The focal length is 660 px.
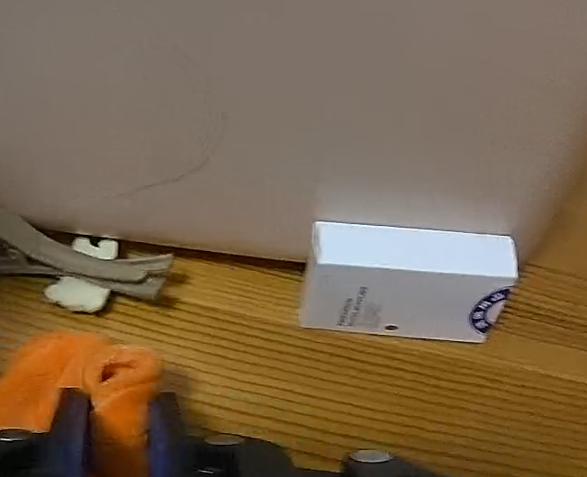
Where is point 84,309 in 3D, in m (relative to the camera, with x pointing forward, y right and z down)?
(0.184, -0.059, 0.020)

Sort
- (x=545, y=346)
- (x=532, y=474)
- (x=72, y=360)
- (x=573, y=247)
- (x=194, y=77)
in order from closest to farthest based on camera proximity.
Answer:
(x=72, y=360)
(x=194, y=77)
(x=532, y=474)
(x=545, y=346)
(x=573, y=247)

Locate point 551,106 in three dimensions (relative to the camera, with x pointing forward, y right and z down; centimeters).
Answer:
(15.8, 6.6, -3.2)

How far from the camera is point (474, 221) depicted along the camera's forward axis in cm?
18.6

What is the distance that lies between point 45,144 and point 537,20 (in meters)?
0.128

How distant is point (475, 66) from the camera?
150mm

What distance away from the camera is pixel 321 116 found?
0.161 metres

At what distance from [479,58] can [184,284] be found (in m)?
0.108

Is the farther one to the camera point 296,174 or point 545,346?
point 545,346

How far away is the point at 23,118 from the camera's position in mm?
163

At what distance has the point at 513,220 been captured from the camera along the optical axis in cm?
18.7

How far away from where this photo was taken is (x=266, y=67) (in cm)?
15.0

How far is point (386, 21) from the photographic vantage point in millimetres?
141

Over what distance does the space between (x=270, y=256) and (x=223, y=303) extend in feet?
0.064

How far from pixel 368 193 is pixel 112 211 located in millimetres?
73

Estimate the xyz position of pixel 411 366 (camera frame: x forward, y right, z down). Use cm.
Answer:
(19.3, 3.6, 3.7)

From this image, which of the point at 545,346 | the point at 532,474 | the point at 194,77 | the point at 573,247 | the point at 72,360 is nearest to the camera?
the point at 72,360

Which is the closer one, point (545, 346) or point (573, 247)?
point (545, 346)

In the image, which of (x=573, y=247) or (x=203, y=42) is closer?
(x=203, y=42)

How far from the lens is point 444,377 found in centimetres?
19.2

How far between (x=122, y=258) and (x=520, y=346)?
0.423ft

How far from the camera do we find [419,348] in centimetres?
19.8

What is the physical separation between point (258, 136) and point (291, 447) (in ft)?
0.260
